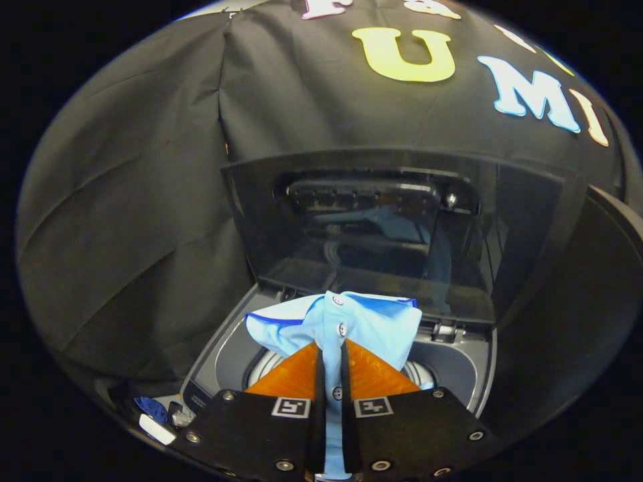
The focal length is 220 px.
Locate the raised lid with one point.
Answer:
(385, 227)

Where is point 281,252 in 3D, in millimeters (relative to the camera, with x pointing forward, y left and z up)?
(311, 57, -19)

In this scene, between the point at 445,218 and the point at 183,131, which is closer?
the point at 445,218

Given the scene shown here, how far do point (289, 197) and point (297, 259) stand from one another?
0.109 meters

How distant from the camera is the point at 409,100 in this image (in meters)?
0.489

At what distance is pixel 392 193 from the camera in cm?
18.7

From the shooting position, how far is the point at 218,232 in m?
0.673

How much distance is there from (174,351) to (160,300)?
0.260 m

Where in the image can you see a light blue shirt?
(372, 325)

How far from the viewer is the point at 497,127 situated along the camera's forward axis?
1.357 feet

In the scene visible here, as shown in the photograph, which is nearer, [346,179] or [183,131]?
[346,179]

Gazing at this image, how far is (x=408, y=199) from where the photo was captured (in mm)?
184

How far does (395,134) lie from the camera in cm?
56.2

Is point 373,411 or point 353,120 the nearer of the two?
point 373,411

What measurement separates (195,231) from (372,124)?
25.86 inches

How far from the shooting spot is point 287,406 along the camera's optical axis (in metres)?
0.061

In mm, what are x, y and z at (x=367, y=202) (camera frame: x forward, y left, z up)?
(204, -43, 43)

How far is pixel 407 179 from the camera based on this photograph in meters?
0.174

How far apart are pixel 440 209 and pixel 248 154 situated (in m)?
0.643

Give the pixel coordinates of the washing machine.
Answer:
[479,365]
